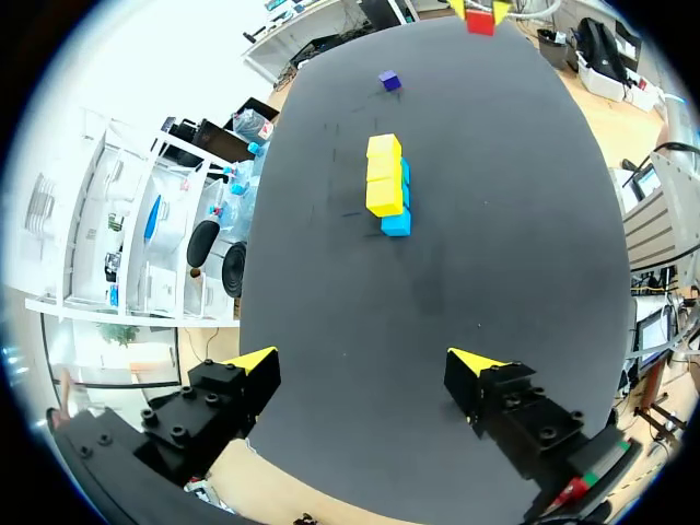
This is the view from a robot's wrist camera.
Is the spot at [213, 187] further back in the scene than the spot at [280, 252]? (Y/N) Y
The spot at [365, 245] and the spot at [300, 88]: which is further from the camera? the spot at [300, 88]
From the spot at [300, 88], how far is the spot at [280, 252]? ~507 mm
